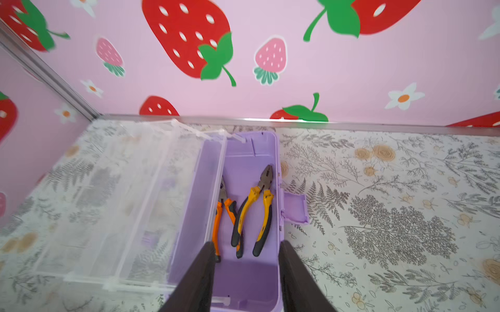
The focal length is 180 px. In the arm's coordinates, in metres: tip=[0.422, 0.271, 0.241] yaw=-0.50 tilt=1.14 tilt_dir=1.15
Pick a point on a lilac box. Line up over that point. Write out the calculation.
Lilac box: at (254, 151)
Going straight down, the gripper lands at: (269, 281)
Gap right in the image ≈ -0.013 m
Gap up in the image ≈ 0.226 m
Image right, in the arm's axes = (cos(yaw), sin(yaw)) = (cos(-0.50), sin(-0.50)) = (0.878, -0.479)
Image up, in the arm's axes = (-sin(yaw), cos(yaw)) = (0.479, 0.878)
Move = gap right × image right + gap up × image up = -0.013 × (0.878, -0.479) + 0.226 × (0.479, 0.878) = (0.097, 0.205) m
Target = tip + move = (0.422, 0.271) + (0.097, 0.205) = (0.519, 0.476) m
Distance to move = √(0.097² + 0.205²) = 0.227 m
Lined up before moving (within 0.02 m)? 0.227 ≥ 0.02, so no
